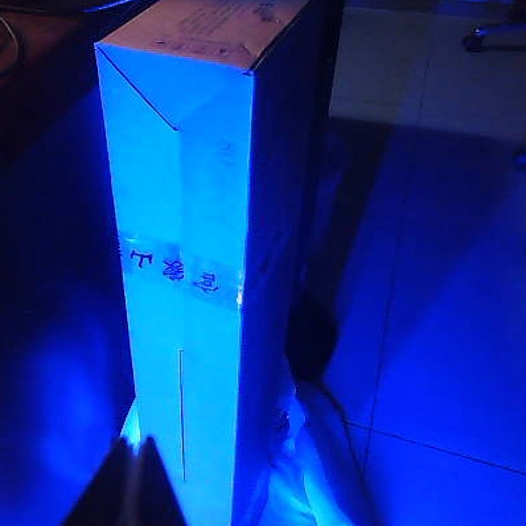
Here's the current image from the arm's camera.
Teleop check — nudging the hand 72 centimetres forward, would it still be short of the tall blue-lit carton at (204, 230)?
nope
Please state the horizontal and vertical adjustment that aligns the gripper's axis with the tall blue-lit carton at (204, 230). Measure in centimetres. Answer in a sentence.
Move the gripper 1.2 centimetres to the right and 16.4 centimetres down.
